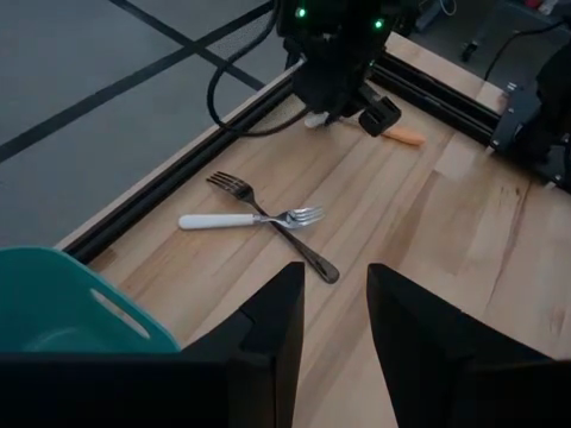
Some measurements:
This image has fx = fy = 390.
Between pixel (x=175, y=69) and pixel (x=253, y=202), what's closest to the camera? pixel (x=253, y=202)
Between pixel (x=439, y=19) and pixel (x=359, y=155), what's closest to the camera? pixel (x=359, y=155)
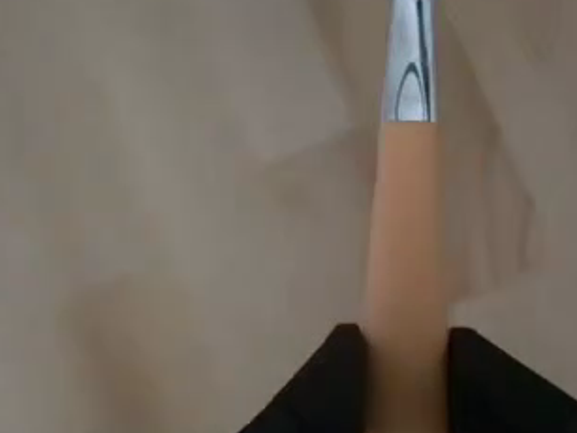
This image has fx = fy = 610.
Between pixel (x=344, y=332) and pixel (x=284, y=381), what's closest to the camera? pixel (x=344, y=332)
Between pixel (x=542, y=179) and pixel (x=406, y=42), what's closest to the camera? pixel (x=406, y=42)
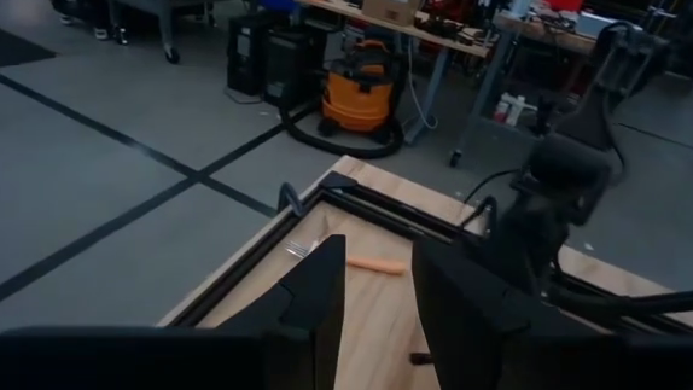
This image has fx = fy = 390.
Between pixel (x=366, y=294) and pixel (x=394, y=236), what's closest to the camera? pixel (x=366, y=294)
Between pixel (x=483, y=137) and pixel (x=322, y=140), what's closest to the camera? pixel (x=322, y=140)
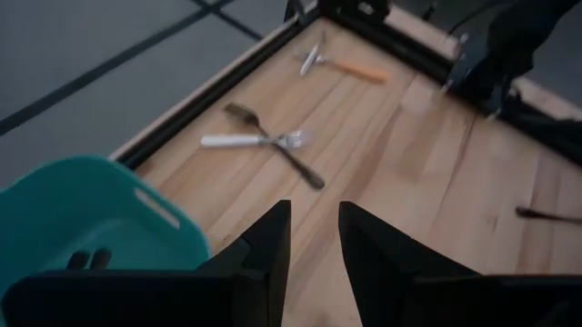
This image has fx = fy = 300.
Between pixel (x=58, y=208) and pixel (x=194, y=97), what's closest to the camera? pixel (x=58, y=208)
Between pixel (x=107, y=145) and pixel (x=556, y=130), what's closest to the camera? pixel (x=556, y=130)
